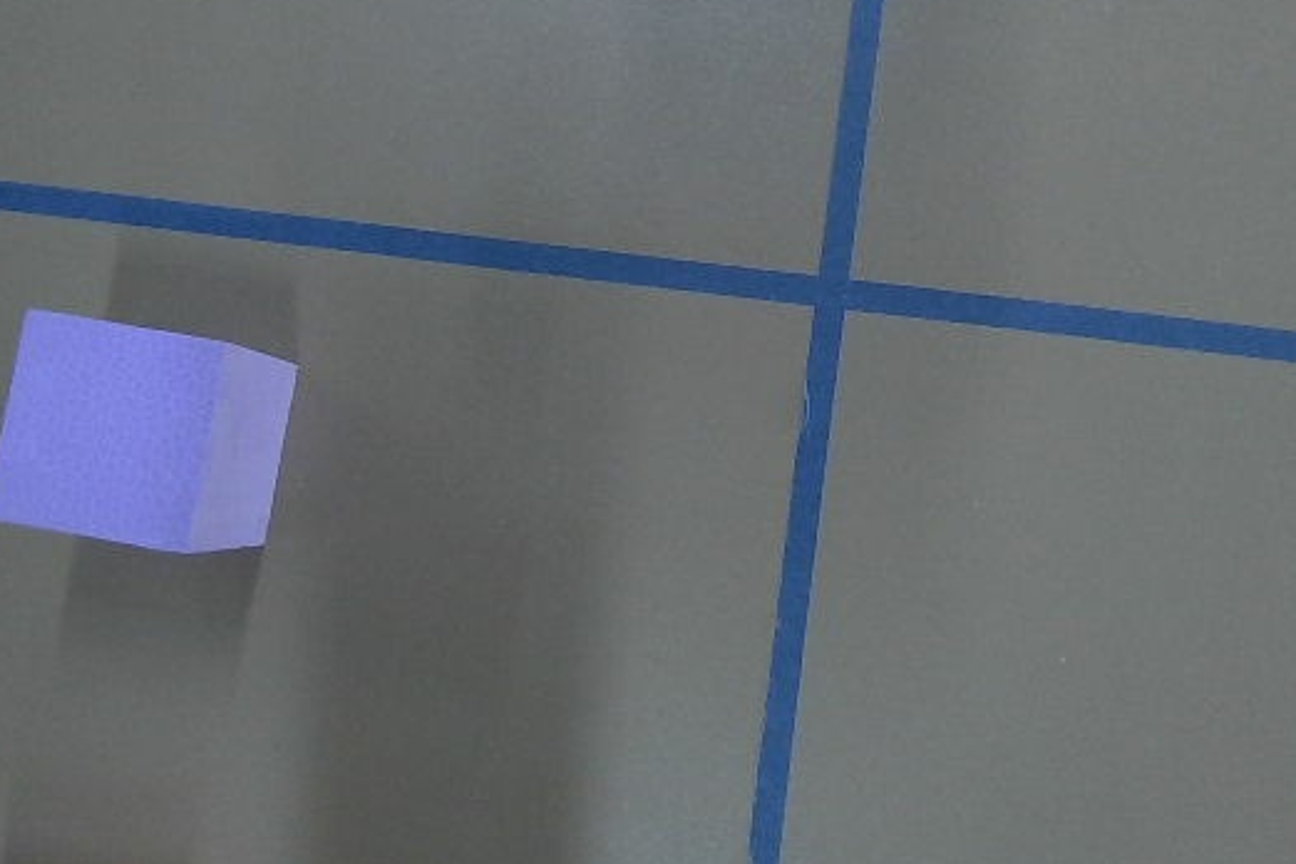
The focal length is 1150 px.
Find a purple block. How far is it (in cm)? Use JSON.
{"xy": [137, 430], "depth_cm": 32.2}
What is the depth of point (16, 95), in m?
0.394
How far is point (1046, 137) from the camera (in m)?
0.375
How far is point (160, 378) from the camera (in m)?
0.323
